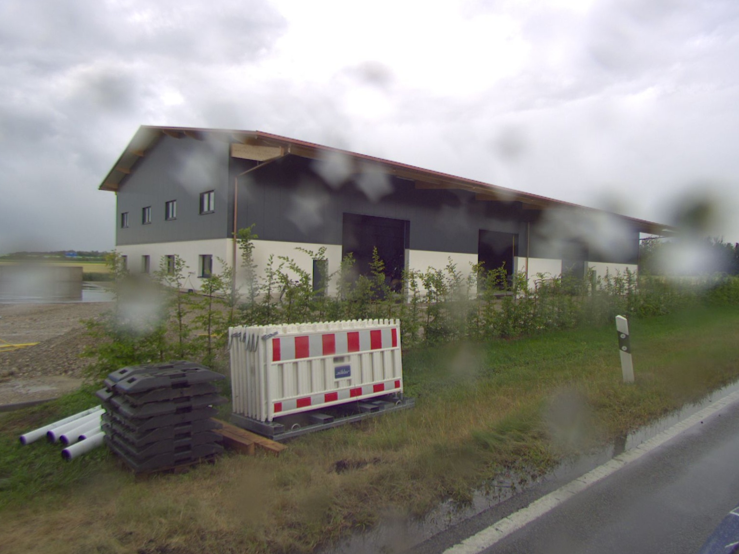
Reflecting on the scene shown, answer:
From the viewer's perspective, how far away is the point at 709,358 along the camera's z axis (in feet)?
26.5

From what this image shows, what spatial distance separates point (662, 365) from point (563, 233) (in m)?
42.8

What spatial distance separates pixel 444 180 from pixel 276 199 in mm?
11545

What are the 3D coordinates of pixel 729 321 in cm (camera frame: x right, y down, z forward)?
(1298, 155, 1756)

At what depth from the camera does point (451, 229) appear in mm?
36150

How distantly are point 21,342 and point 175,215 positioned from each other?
772 inches

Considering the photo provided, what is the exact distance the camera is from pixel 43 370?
29.0ft

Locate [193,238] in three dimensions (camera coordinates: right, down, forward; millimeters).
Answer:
(-10216, -2141, 27557)

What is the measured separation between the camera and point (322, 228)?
92.5ft

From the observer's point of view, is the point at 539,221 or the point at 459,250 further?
the point at 539,221

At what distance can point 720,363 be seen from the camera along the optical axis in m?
7.47

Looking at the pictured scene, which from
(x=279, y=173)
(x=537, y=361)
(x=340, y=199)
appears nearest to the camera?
(x=537, y=361)

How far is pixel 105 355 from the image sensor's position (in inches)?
240

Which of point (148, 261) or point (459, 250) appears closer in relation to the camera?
point (148, 261)

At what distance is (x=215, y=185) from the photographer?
1001 inches

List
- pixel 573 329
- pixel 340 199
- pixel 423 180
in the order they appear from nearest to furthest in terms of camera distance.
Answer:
pixel 573 329
pixel 340 199
pixel 423 180

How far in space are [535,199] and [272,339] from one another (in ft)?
123

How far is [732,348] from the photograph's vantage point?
28.9ft

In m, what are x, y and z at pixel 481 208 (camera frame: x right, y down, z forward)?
(8.90, -5.31, 38.48)

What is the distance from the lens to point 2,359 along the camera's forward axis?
939cm

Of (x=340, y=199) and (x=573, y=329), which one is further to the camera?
(x=340, y=199)

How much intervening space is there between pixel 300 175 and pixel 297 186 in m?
0.70

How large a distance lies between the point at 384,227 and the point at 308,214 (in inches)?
1369
